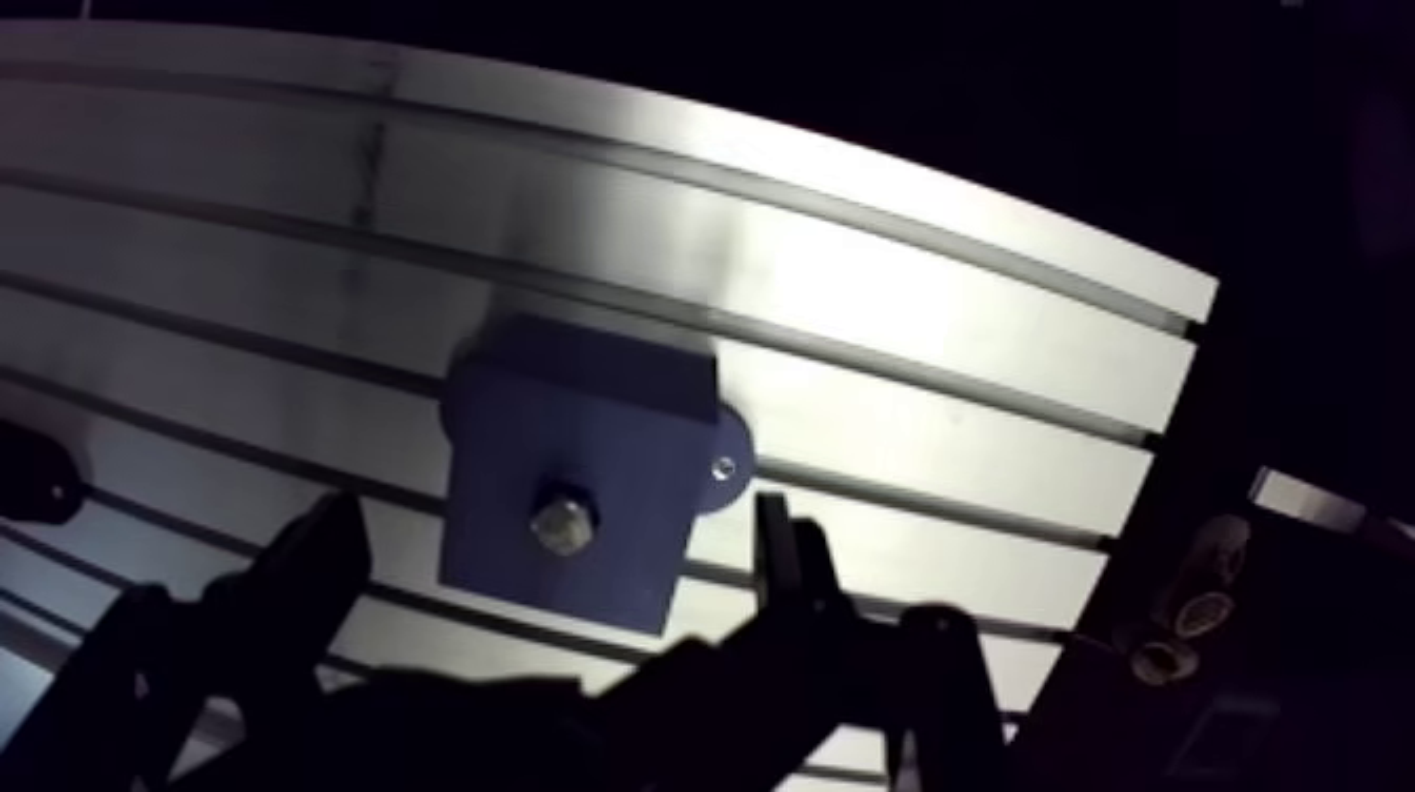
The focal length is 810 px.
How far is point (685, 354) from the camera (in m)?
0.280
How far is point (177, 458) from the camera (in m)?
0.309
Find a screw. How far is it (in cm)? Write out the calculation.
Location: (563, 523)
Edge pixels: (546, 503), (582, 547)
Span in the image = √((582 − 546)² + (547 − 503)²) = 57 px
Physical span ≈ 1.7 cm
Distance from the camera = focal length × physical span ÷ span in the image = 810 × 1.7 ÷ 57 = 24.2 cm
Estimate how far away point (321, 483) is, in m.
0.314
